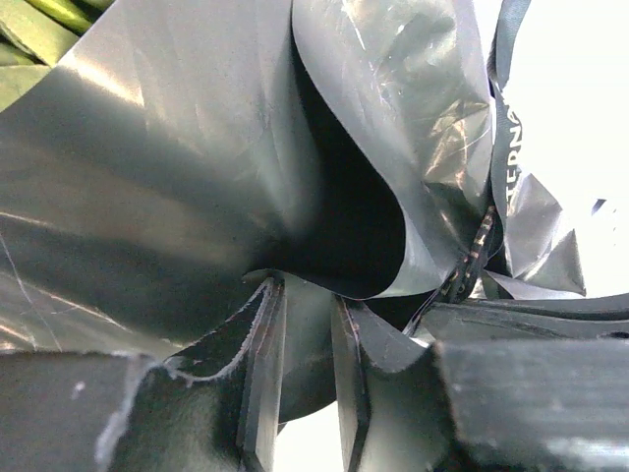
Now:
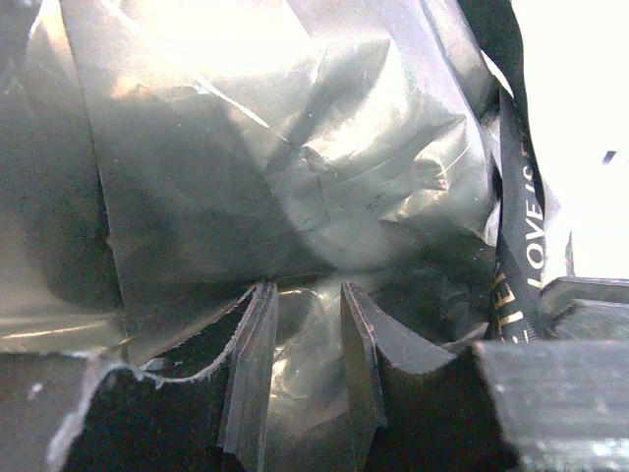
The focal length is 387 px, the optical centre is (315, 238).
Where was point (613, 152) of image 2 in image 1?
[603, 201]
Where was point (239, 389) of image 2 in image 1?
on the gripper
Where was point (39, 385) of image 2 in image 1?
on the gripper
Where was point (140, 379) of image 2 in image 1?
on the gripper
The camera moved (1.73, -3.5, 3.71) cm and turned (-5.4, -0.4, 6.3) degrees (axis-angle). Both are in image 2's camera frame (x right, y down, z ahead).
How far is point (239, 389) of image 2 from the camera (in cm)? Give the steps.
Match in image 1: it moves with the camera, so can't triangulate
Depth by eye ≈ 7.4 cm
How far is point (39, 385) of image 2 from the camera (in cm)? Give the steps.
Match in image 1: it moves with the camera, so can't triangulate
Depth by eye ≈ 3.2 cm
